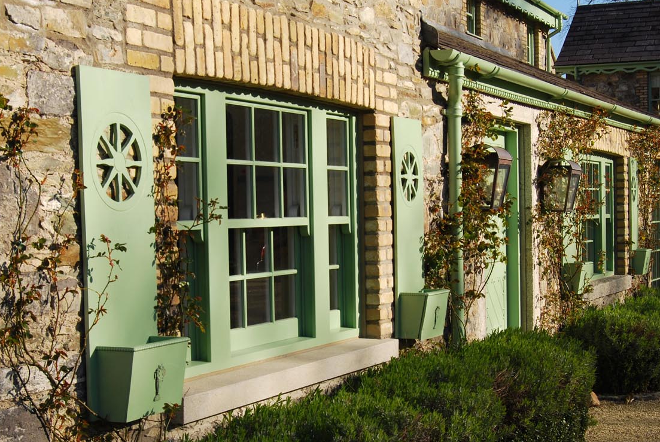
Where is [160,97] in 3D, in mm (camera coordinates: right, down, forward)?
(-762, -554, 4168)

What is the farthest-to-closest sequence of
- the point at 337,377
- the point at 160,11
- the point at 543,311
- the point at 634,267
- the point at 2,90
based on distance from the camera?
the point at 634,267 → the point at 543,311 → the point at 337,377 → the point at 160,11 → the point at 2,90

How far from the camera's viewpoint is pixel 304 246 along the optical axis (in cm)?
542

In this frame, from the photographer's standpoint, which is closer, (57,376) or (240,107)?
(57,376)

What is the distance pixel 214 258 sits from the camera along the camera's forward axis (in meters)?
4.58

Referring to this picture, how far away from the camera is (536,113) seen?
9041mm

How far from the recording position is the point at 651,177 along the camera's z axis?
12.9 metres

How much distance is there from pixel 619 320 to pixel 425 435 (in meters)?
4.45

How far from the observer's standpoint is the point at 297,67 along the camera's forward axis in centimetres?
501

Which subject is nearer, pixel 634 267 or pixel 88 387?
pixel 88 387

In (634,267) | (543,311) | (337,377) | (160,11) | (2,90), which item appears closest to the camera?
(2,90)

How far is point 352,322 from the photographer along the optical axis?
19.4 ft

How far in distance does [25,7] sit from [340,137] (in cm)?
265

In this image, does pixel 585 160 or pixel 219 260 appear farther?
pixel 585 160

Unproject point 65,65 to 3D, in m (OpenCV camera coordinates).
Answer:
(-1.06, -0.62, 3.71)

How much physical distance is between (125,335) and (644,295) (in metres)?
7.77

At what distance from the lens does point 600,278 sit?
11134 millimetres

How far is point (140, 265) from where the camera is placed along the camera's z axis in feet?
13.1

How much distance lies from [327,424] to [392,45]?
10.1 ft

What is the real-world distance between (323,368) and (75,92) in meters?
2.17

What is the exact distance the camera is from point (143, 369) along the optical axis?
3761 mm

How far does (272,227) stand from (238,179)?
407 millimetres

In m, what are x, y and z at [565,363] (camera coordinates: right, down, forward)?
(1.52, 0.92, 5.89)
